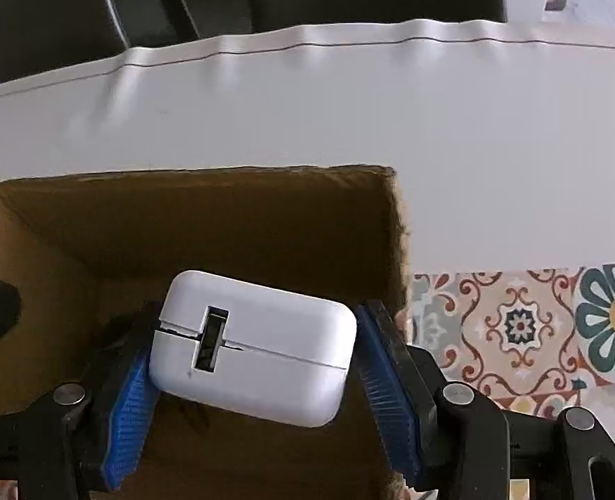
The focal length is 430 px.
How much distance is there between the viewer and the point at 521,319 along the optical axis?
283 mm

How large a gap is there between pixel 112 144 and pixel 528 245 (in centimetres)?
41.2

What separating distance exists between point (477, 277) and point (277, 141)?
0.690ft

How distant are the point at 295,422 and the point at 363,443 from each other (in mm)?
189

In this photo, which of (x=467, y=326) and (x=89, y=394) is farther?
(x=467, y=326)

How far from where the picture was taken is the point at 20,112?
485 mm

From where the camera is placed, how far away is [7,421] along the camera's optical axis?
0.067 m

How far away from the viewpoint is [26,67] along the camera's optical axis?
55.3 centimetres

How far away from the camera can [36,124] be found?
1.525 feet

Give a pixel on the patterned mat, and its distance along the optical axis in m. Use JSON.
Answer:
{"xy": [608, 349], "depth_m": 0.258}

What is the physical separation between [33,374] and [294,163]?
0.882ft

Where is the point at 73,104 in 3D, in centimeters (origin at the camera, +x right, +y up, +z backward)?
(-29.4, 17.9, -46.7)

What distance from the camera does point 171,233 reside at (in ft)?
0.777

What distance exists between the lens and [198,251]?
0.254m

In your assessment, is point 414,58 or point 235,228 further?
point 414,58

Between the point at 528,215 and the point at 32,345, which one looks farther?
the point at 528,215

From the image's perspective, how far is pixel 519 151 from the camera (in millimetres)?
339

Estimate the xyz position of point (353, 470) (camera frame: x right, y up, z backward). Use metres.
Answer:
(0.031, -0.138, -0.245)
